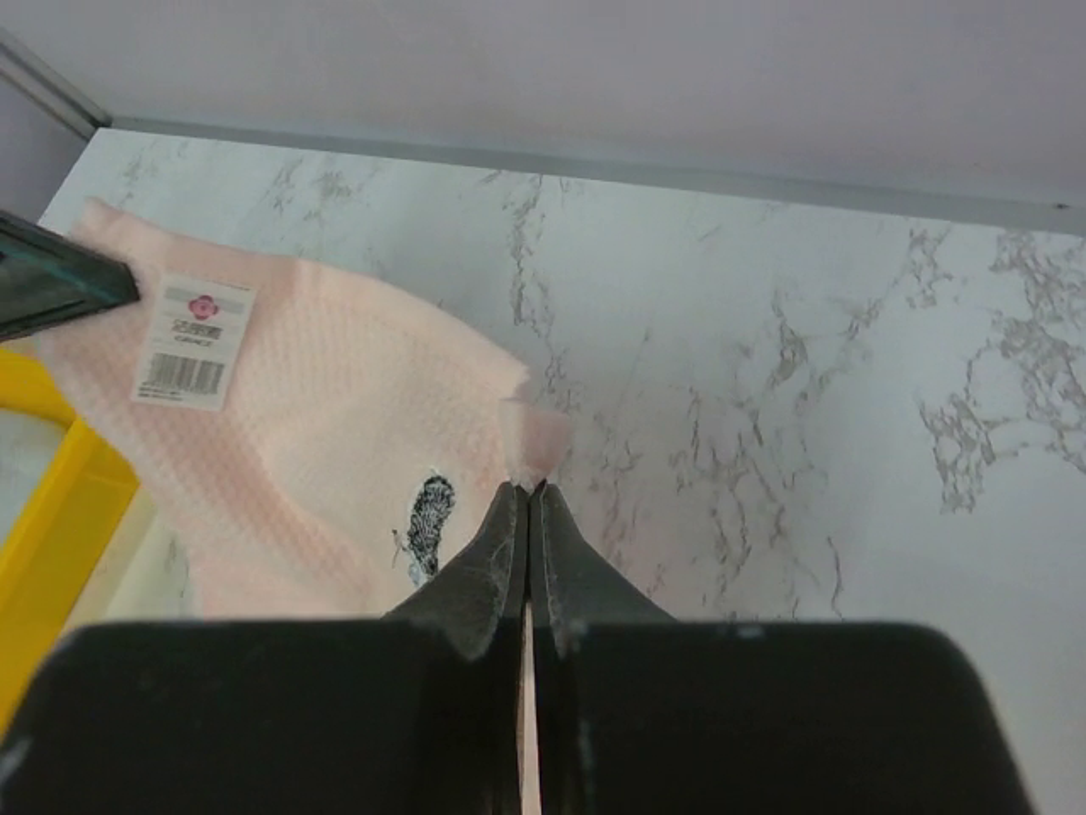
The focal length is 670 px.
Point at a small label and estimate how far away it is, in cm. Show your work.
Pixel: (197, 318)
Opposite edges: (176, 406), (209, 282)
Size in pixels = √((209 - 176)² + (406 - 282)²) = 128 px
Physical size ≈ 4.3 cm
Distance from the camera = focal length × physical size / size in pixels = 670 × 4.3 / 128 = 22.5 cm
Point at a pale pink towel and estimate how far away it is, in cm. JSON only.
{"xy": [363, 391], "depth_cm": 20.5}
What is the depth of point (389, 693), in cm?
3.2
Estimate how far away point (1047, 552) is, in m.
0.253
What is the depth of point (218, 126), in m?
0.553
